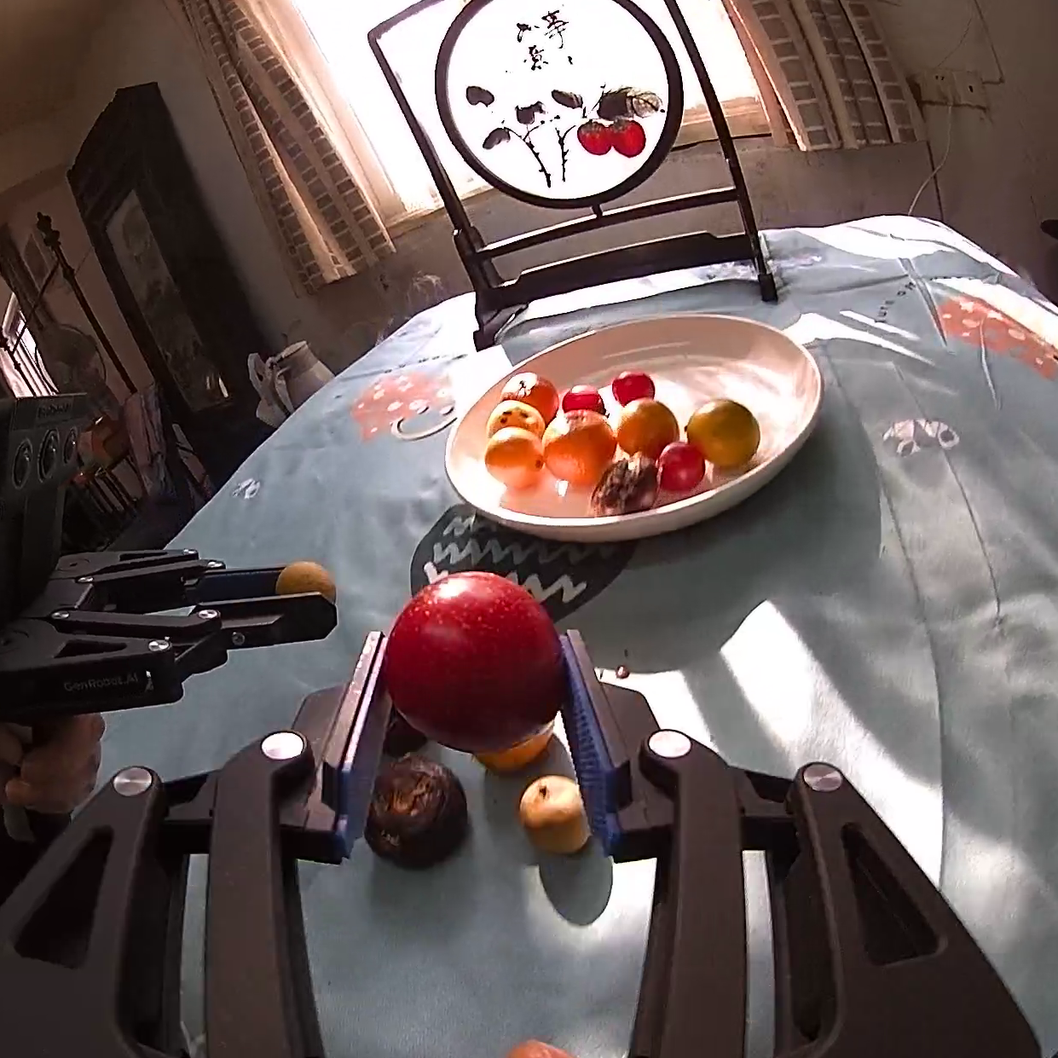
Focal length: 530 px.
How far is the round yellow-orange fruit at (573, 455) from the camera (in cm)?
31.2
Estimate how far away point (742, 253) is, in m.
0.478
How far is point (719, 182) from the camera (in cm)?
85.3
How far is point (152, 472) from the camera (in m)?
1.799
